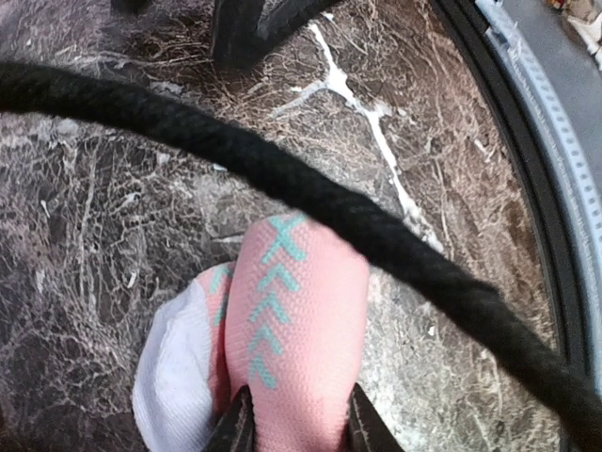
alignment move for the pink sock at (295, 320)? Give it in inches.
Left by 0.1 inches, up by 1.3 inches
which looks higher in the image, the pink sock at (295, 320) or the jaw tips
The pink sock at (295, 320)
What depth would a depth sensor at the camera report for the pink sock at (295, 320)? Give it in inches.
About 3.2 inches
